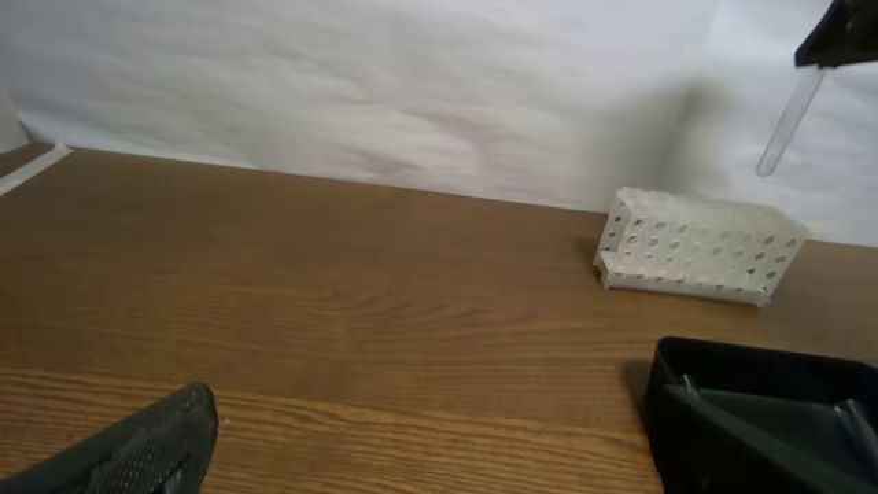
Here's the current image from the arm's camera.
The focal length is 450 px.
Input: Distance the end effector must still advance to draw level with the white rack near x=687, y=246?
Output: ~350 mm
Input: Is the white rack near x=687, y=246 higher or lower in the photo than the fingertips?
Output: higher
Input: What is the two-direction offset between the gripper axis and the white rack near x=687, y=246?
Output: 242 mm right / 126 mm down
